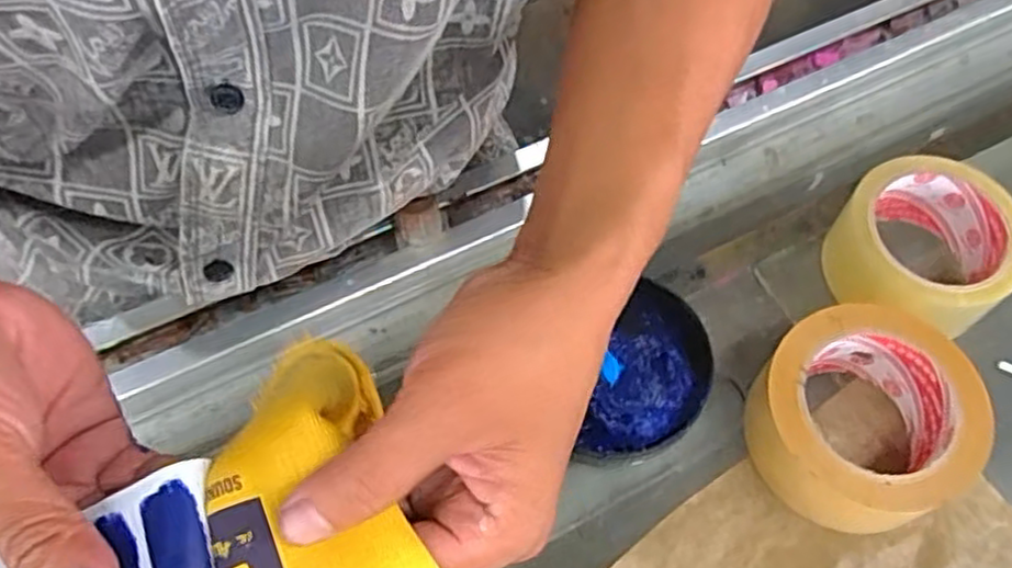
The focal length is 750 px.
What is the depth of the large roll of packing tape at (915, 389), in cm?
40.4
